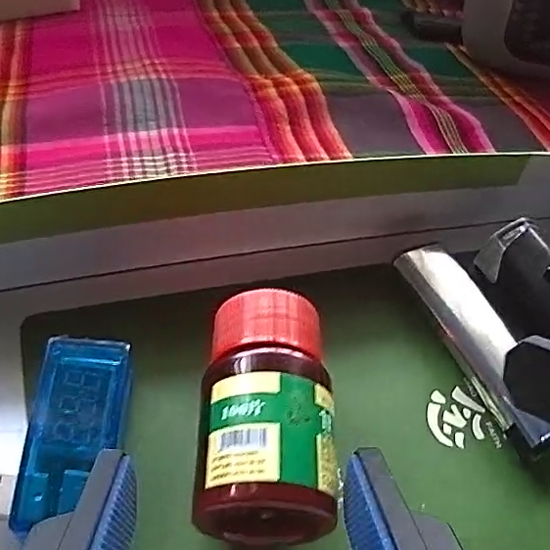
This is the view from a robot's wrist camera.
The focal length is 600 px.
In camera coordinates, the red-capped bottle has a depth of 4.6 inches.
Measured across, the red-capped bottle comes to 1.1 inches.
